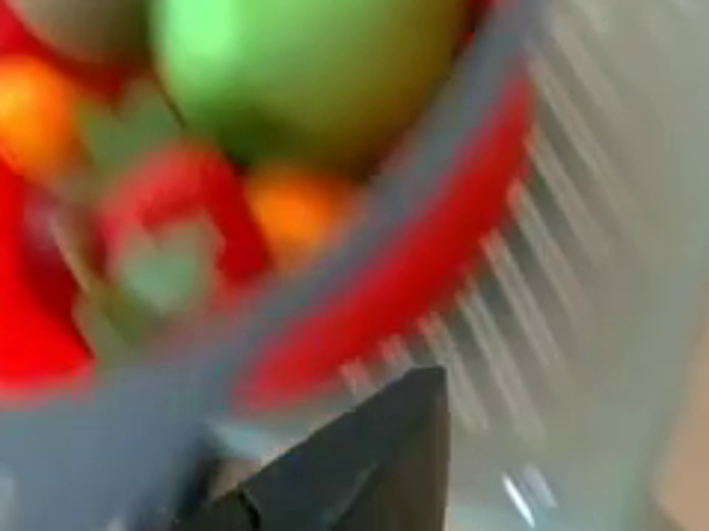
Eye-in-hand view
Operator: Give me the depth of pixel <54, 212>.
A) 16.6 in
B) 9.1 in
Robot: B
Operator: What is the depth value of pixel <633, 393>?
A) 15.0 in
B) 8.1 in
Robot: B
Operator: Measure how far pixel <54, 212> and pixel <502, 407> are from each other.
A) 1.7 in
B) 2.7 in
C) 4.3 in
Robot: C
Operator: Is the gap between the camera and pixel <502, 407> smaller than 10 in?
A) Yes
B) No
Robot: A
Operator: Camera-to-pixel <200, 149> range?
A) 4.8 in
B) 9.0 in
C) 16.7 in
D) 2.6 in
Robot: B
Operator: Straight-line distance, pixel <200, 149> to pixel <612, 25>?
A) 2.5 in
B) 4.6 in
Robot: B
